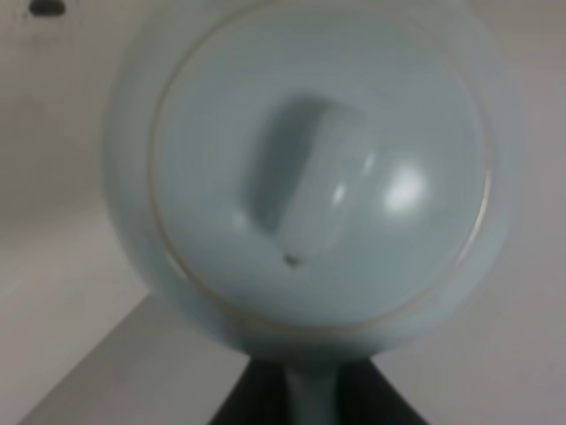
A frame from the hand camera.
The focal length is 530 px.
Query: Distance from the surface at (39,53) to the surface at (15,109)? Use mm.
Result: 22 mm
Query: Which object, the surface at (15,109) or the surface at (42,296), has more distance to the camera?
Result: the surface at (42,296)
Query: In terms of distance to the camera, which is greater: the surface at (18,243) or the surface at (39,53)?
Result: the surface at (18,243)
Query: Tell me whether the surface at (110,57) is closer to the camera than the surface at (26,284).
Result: yes
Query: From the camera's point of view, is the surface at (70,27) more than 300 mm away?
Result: no
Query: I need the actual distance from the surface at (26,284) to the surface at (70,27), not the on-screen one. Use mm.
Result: 146 mm
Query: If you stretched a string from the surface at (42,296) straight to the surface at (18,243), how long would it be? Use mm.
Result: 52 mm
